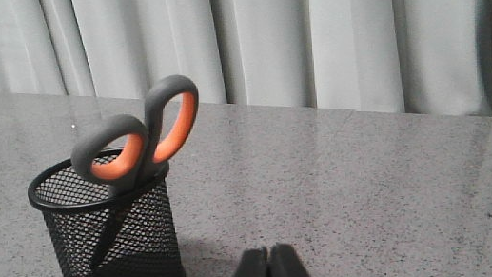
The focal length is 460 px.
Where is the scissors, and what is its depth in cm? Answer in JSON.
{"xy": [142, 160], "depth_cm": 26.8}
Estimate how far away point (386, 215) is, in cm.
41.4
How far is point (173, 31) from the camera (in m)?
0.746
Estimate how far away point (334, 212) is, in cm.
42.6
